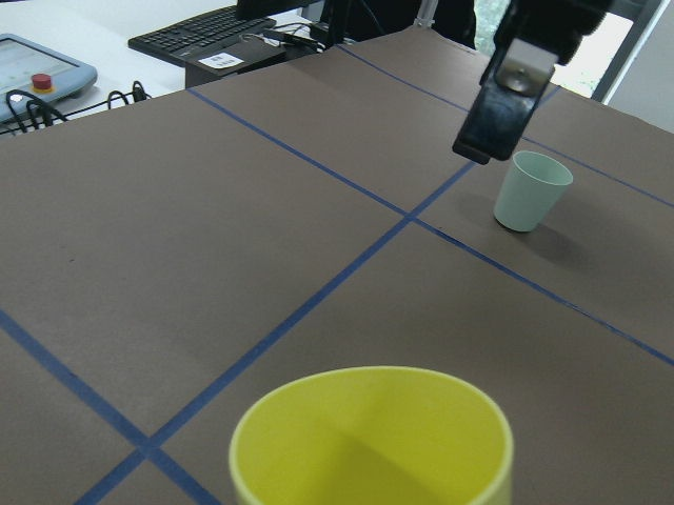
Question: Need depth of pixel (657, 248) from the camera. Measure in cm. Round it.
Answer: Its depth is about 68 centimeters.

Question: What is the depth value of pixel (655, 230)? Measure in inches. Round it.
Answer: Approximately 28 inches.

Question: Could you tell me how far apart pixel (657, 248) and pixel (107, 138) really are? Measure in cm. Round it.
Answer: 75 centimeters or so.

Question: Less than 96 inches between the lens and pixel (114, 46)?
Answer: yep

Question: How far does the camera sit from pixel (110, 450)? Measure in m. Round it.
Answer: 0.33 meters from the camera.

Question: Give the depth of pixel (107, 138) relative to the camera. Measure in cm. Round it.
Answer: That's 60 centimeters.

